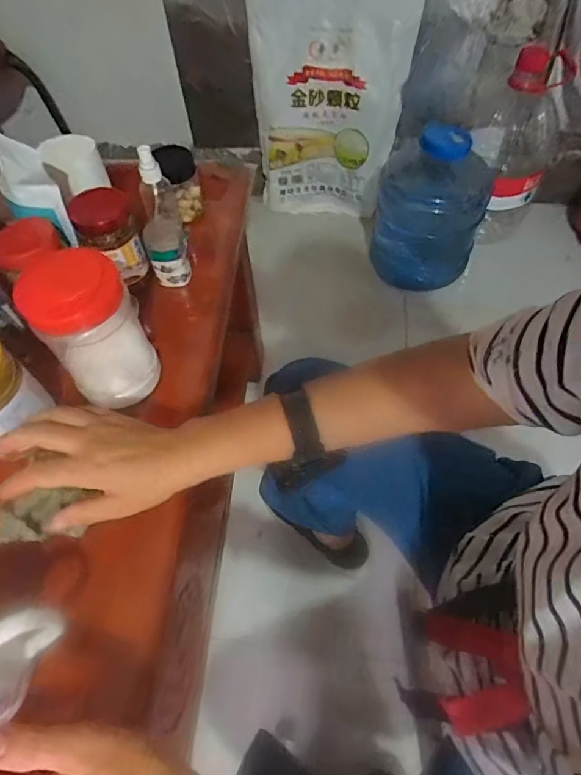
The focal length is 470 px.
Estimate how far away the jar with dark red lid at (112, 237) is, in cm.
55.3
